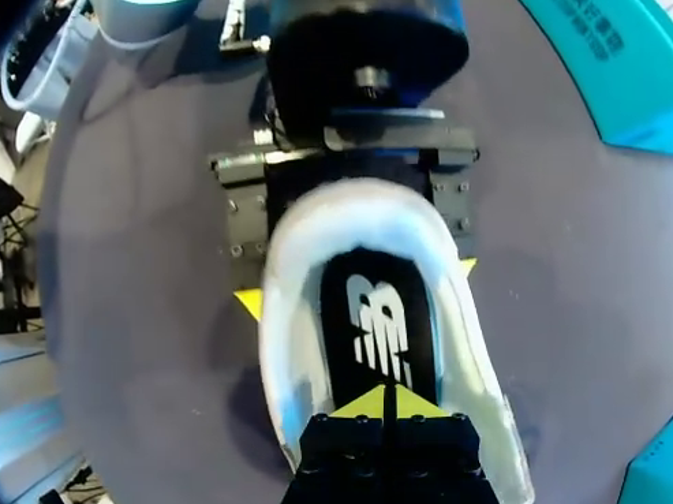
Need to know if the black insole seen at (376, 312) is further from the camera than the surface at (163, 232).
nope
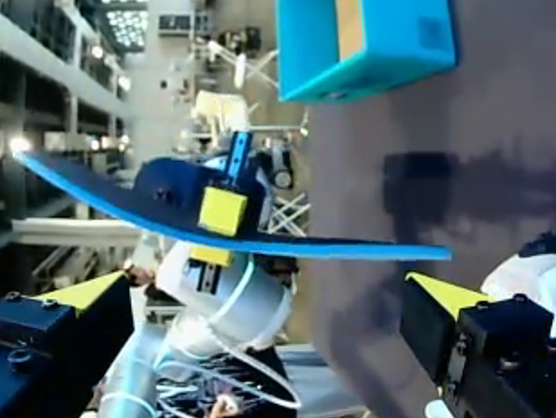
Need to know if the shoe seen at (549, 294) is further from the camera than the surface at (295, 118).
nope
